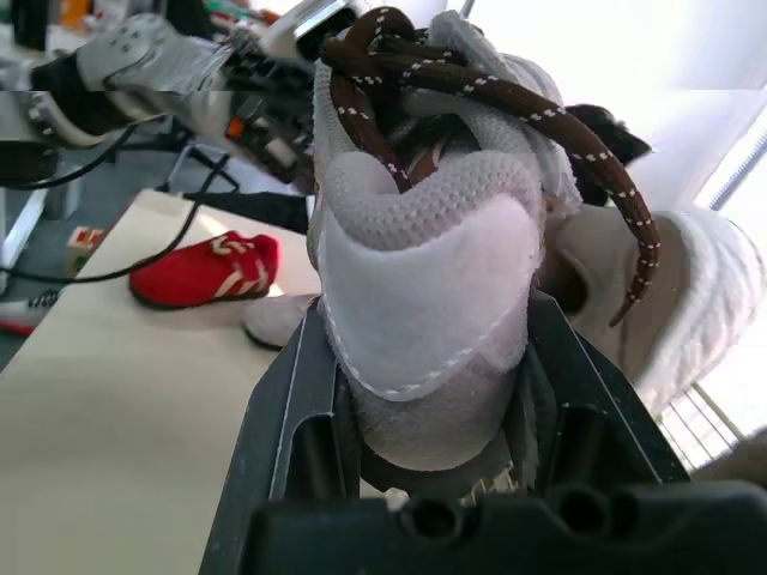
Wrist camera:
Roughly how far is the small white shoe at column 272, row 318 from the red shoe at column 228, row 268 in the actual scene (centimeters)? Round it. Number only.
7

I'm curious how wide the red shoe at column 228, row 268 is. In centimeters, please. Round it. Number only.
7

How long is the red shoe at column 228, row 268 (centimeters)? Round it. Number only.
16

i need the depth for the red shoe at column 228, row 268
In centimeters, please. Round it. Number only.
50

